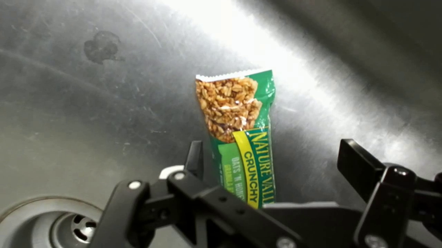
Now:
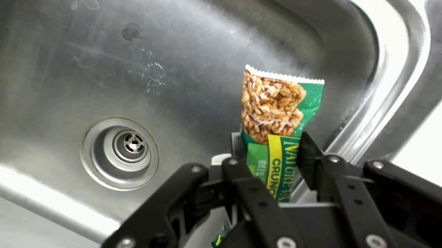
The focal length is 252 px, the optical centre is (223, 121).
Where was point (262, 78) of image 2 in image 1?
moved
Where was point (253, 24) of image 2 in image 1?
[324, 54]
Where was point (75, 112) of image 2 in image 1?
out of view
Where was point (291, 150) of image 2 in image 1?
moved
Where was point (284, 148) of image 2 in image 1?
moved
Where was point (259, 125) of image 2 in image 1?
moved
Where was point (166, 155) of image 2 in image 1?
out of view
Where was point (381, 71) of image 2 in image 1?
out of view
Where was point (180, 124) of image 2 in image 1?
hidden
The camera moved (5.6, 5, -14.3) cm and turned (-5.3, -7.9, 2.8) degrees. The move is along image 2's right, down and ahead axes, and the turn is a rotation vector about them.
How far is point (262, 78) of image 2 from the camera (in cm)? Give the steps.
Same point in image 1: it moved, so can't triangulate
Depth ≈ 14.7 cm
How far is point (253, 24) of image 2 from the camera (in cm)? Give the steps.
Same point in image 1: (324, 54)
Lens distortion: small
Without the rotation = (324, 54) rotated by (5.3, 7.9, -2.8) degrees = (367, 16)
Parallax in x = 367 - 253 = 114 px
Pixels from centre = 367 - 223 = 144 px
Depth = (focal length · move right - pixels from centre · move ahead) / parallax = (252 · 5.6 - 144 · (-14.3)) / 114 = (1411.2 - (-2059.2)) / 114 = 3470.4 / 114 = 30.4 cm
